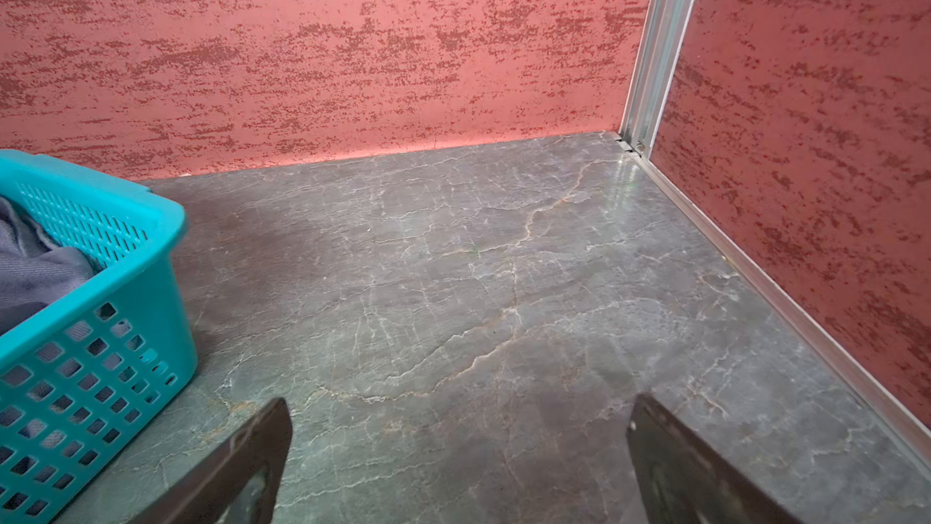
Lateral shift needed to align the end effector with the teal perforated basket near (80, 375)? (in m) 0.180 left
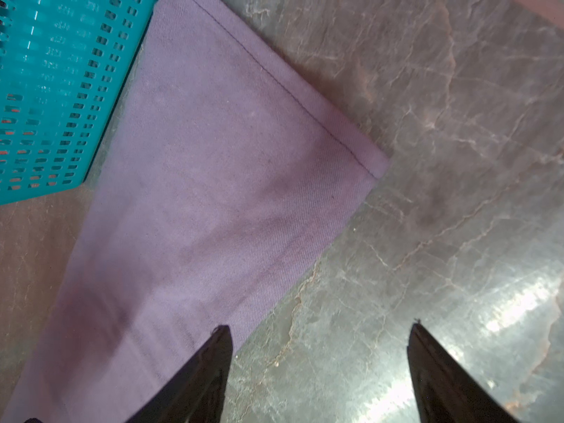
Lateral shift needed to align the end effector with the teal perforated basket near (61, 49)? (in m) 0.199 left
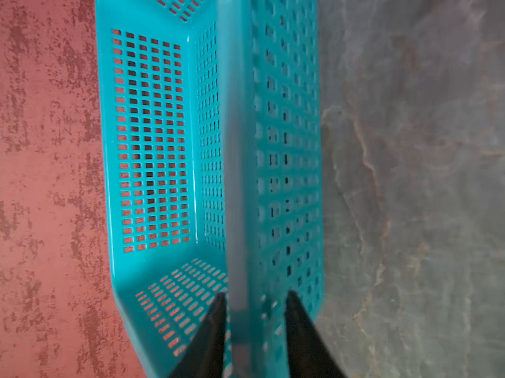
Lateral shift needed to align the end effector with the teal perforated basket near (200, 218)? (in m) 0.063 left
